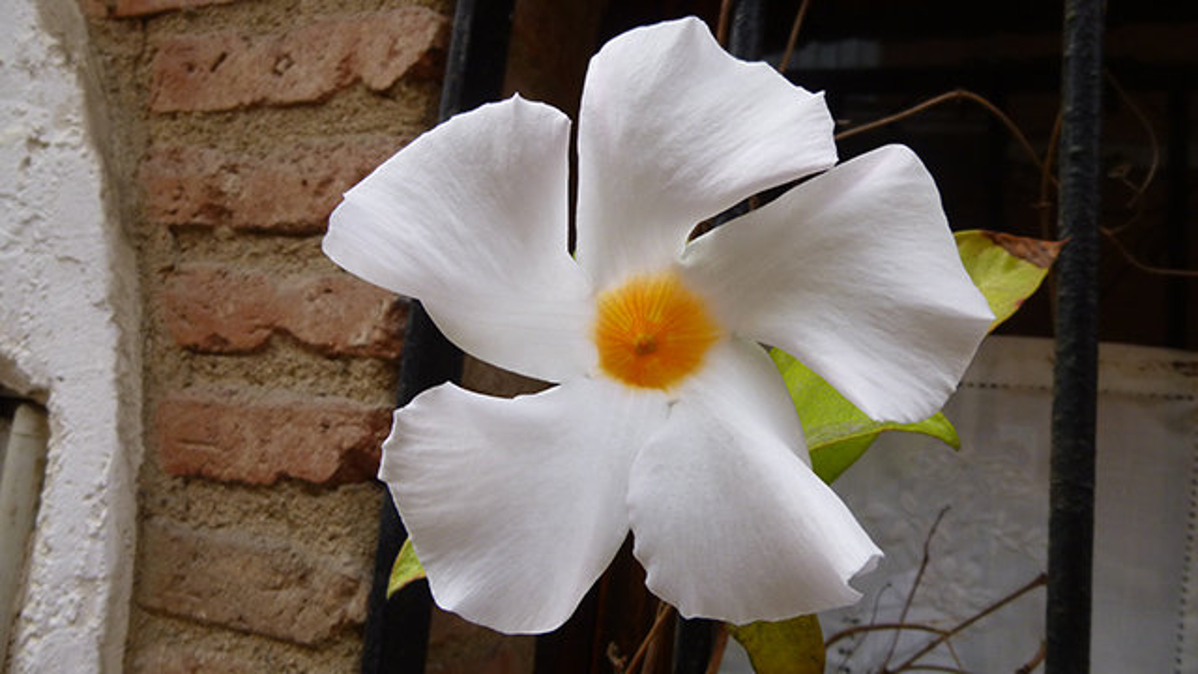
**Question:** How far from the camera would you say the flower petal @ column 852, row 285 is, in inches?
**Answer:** 4.8 inches.

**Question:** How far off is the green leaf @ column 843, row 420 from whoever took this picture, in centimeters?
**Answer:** 14.1 centimeters.

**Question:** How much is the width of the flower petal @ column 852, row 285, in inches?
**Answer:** 1.3 inches.

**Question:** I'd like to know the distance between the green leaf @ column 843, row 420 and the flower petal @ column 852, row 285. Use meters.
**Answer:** 0.026 meters.

